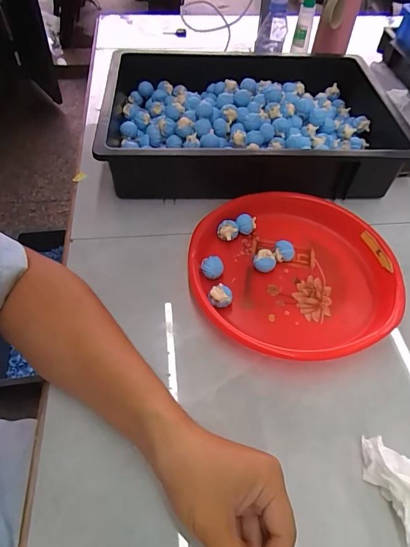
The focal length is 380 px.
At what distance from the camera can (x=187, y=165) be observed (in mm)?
508

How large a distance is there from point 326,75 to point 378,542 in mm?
681

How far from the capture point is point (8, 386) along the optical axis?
3.305ft

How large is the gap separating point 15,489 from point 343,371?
39.9 centimetres

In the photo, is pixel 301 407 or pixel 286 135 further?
pixel 286 135

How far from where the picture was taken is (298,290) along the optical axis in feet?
1.57

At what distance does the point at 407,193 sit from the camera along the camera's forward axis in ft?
1.99

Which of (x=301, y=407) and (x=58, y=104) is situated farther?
(x=58, y=104)

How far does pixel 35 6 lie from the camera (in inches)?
63.62

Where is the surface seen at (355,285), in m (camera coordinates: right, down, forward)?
(0.186, 0.014, 0.477)

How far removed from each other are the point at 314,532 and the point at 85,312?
0.28 metres

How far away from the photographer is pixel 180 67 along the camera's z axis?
68.6 cm

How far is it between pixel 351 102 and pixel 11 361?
1100 millimetres

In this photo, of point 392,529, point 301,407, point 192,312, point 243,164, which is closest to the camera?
point 392,529

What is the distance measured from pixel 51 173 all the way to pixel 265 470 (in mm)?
1675

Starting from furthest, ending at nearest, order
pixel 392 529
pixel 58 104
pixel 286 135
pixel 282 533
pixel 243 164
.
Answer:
pixel 58 104, pixel 286 135, pixel 243 164, pixel 392 529, pixel 282 533

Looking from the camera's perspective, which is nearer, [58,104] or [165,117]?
[165,117]

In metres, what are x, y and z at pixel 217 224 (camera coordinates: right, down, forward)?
(0.017, -0.066, 0.512)

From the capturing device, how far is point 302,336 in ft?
1.40

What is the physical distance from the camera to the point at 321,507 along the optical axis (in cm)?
34.4

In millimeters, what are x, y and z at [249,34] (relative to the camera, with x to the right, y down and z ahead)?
(129, -696, 1101)

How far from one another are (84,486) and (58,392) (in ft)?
0.31

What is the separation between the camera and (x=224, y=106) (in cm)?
58.1
